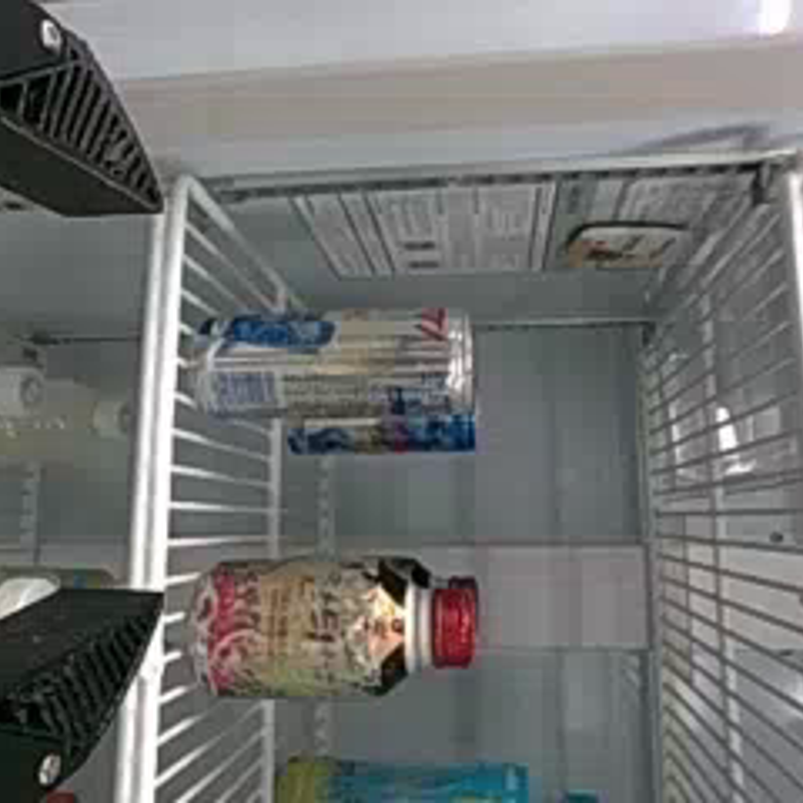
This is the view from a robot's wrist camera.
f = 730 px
To pick up the can at 352,363, how wide is it across? Tell me briefly.
In reality, the can at 352,363 is 0.050 m wide.
Report the longest visible dimension of the can at 352,363. Tell me briefly.
The estimate for the length of the can at 352,363 is 0.131 m.
